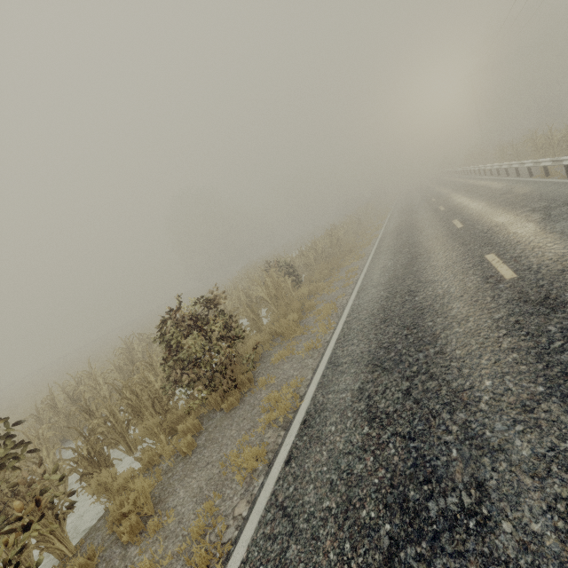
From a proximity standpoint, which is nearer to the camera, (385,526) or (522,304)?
(385,526)

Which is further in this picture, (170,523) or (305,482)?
(170,523)

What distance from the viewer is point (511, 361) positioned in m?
3.46

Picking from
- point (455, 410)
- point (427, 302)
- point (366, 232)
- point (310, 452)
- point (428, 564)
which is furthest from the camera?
point (366, 232)

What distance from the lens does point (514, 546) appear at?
195cm

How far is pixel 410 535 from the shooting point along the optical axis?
90.6 inches

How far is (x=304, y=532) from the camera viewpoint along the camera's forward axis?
9.03 ft

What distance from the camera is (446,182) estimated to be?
98.9 ft

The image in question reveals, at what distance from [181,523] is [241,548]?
1.38 metres

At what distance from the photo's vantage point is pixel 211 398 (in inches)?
249

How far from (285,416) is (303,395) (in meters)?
0.50

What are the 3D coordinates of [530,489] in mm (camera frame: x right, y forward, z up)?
(1911, 2203, -1594)

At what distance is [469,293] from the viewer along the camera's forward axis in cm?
551

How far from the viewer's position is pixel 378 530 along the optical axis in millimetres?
2453

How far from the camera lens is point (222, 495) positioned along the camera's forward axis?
396 centimetres

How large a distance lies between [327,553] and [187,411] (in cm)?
458

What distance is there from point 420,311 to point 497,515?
398 centimetres

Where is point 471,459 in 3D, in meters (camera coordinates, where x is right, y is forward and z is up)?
(1.73, 2.62, -1.62)

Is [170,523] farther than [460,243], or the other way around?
[460,243]

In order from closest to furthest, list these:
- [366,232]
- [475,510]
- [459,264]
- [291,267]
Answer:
[475,510], [459,264], [291,267], [366,232]

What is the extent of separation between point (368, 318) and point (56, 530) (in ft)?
21.9

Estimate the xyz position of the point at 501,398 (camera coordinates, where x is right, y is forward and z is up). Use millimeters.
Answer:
(2348, 3061, -1229)
